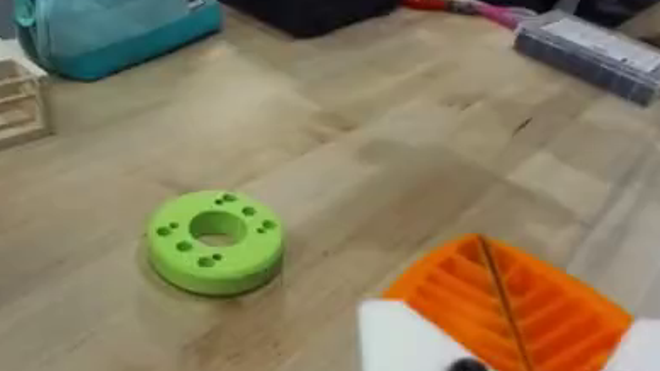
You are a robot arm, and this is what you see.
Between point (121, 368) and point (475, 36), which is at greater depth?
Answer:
point (475, 36)
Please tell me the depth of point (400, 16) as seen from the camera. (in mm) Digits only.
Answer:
876
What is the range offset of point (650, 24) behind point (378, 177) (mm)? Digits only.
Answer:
937
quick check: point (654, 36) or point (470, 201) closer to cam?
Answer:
point (470, 201)
